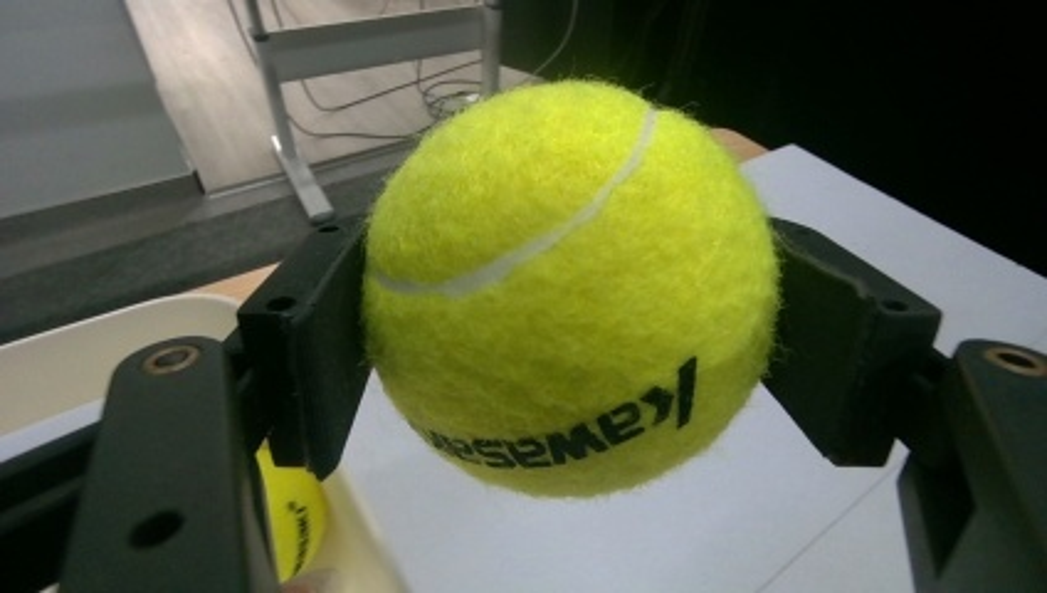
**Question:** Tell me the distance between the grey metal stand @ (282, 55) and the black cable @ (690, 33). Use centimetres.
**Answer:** 116.6

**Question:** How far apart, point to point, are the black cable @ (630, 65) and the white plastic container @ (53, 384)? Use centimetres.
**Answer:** 179.3

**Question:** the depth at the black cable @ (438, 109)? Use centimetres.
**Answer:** 215.6

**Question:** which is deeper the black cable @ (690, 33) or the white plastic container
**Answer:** black cable

